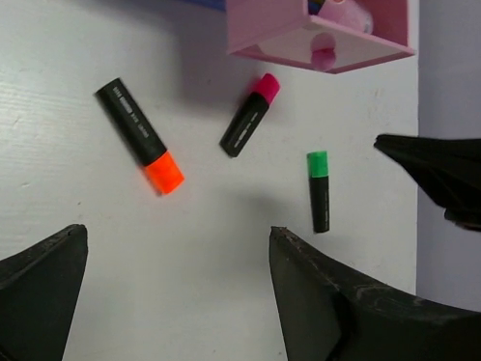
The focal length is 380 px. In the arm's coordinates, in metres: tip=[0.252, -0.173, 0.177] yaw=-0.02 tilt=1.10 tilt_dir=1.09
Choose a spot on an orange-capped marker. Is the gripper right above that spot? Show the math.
Orange-capped marker: pixel (141, 135)
Where the gripper would land: (35, 223)
Offset right in the image ~ 0.080 m
Offset up in the image ~ 0.072 m
Image right, in the arm's axes = (cos(yaw), sin(yaw)) = (cos(-0.02), sin(-0.02)) = (1.000, -0.020)
Image up, in the arm's axes = (-sin(yaw), cos(yaw)) = (0.020, 1.000)
Move = offset right * image right + offset up * image up = 0.080 * (1.000, -0.020) + 0.072 * (0.020, 1.000) = (0.081, 0.070) m
Target = tip + move = (0.252, -0.173) + (0.081, 0.070) = (0.333, -0.103) m
Distance to move = sqrt(0.081**2 + 0.070**2) = 0.107 m
Lined up (within 0.02 m)? 0.107 >= 0.02, so no
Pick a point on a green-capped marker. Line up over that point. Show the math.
Green-capped marker: pixel (320, 192)
Where the gripper would land: (35, 223)
Offset right in the image ~ 0.343 m
Offset up in the image ~ 0.031 m
Image right, in the arm's axes = (cos(yaw), sin(yaw)) = (cos(-0.02), sin(-0.02)) = (1.000, -0.020)
Image up, in the arm's axes = (-sin(yaw), cos(yaw)) = (0.020, 1.000)
Move = offset right * image right + offset up * image up = 0.343 * (1.000, -0.020) + 0.031 * (0.020, 1.000) = (0.344, 0.024) m
Target = tip + move = (0.252, -0.173) + (0.344, 0.024) = (0.596, -0.149) m
Distance to move = sqrt(0.344**2 + 0.024**2) = 0.345 m
Already lined up (within 0.02 m)? 0.345 >= 0.02, so no
